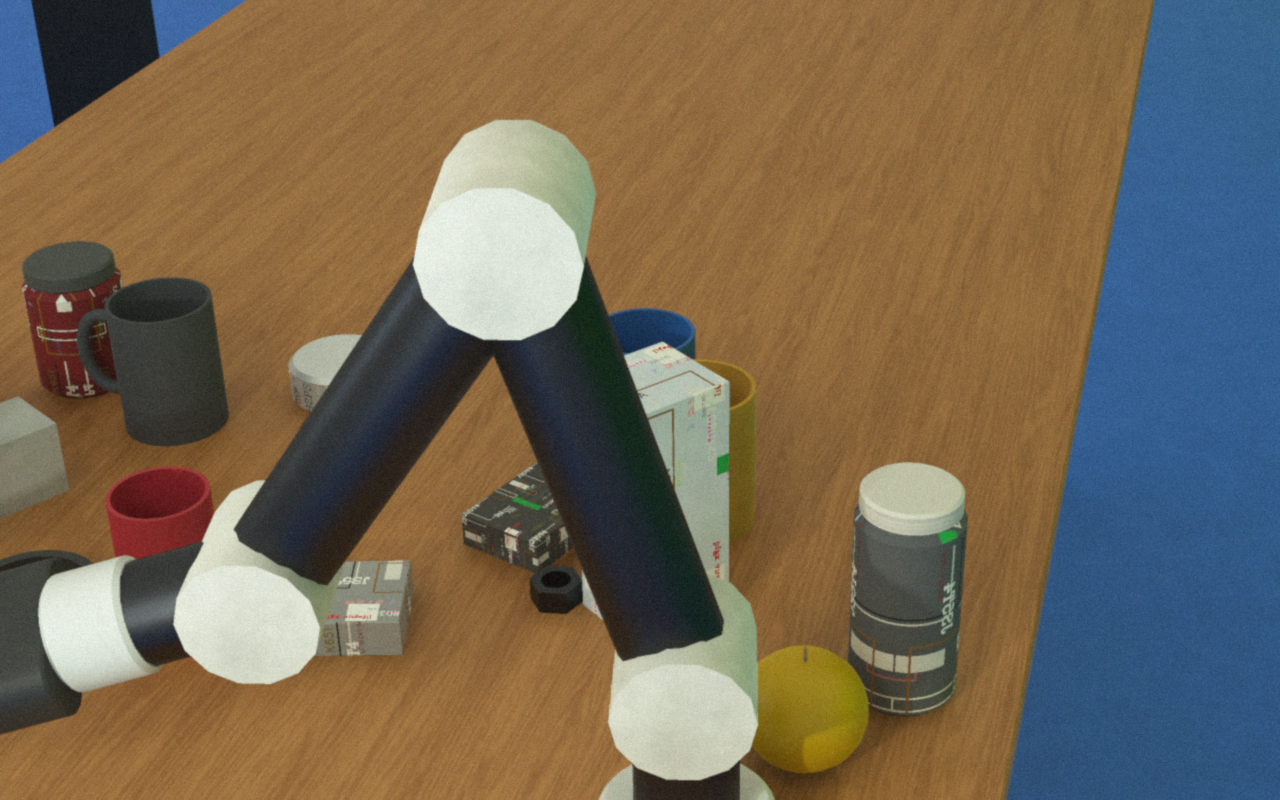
Along the viewing axis, the jar at pixel (61, 309) lies beyond the nut at pixel (556, 589) by 0.23 m.
The surface at (29, 347) lies at roughly 1.65 m from the camera.
From the lens, the box at pixel (518, 523) is about 1.34 m away.
The distance separating the box at pixel (518, 523) and the nut at pixel (556, 589) is roughly 0.07 m.
